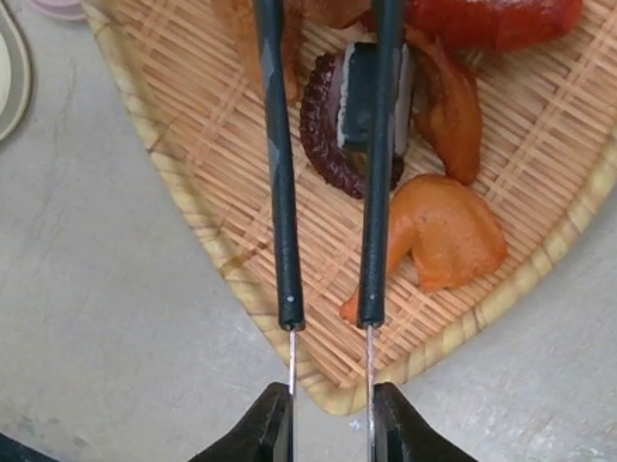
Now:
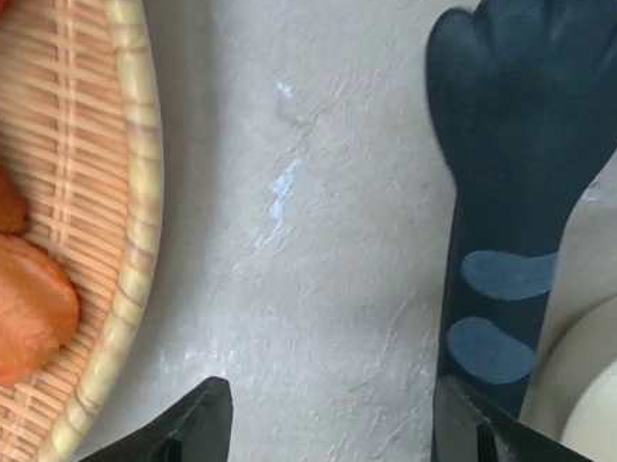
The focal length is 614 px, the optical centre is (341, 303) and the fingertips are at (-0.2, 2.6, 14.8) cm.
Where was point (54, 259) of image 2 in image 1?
[490, 212]
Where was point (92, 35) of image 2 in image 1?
[611, 73]
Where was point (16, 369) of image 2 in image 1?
[443, 280]
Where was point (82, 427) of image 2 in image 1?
[468, 337]
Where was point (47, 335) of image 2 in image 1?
[489, 263]
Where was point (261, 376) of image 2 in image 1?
[583, 348]
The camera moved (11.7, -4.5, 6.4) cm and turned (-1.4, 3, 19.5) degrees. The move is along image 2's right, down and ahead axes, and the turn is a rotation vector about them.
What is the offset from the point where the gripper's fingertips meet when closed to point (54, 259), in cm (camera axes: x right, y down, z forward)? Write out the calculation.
In image 1: (490, 212)
Lens distortion: small
Without the rotation = (490, 212) rotated by (1.4, -3, -19.5) degrees = (417, 159)
Shift in x = 417 − 54 = 363 px
Pixels from centre = 417 − 341 = 76 px
Depth = (focal length × move right − pixels from centre × move ahead) ÷ shift = (614 × 11.7 − 76 × 6.4) ÷ 363 = (7183.8 − 486.4) ÷ 363 = 6697.4 ÷ 363 = 18.5 cm
Right of the camera = (x − centre x) × depth ÷ focal length = (54 − 341) × 18.5 ÷ 614 = -8.6 cm
Down from the camera = (y − centre y) × depth ÷ focal length = (259 − 303) × 18.5 ÷ 614 = -1.3 cm
Offset = (right, down, depth) − fingertips = (-8.6, -1.3, 18.5) − (-0.2, 2.6, 14.8) = (-8.4, -3.9, 3.7) cm
If I closed now, would that point be between the fingertips? no
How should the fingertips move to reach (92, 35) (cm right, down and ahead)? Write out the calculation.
In image 1: (611, 73)
Lens distortion: small
Without the rotation = (611, 73) rotated by (1.4, -3, -19.5) degrees = (484, -11)
Shift in x = 484 − 92 = 392 px
Pixels from centre = 484 − 341 = 143 px
Depth = (focal length × move right − pixels from centre × move ahead) ÷ shift = (614 × 11.7 − 143 × 6.4) ÷ 392 = (7183.8 − 915.2) ÷ 392 = 6268.6 ÷ 392 = 16.0 cm
Right of the camera = (x − centre x) × depth ÷ focal length = (92 − 341) × 16.0 ÷ 614 = -6.5 cm
Down from the camera = (y − centre y) × depth ÷ focal length = (35 − 303) × 16.0 ÷ 614 = -7.0 cm
Offset = (right, down, depth) − fingertips = (-6.5, -7.0, 16.0) − (-0.2, 2.6, 14.8) = (-6.3, -9.6, 1.2) cm
If I closed now, would that point be between the fingertips? no
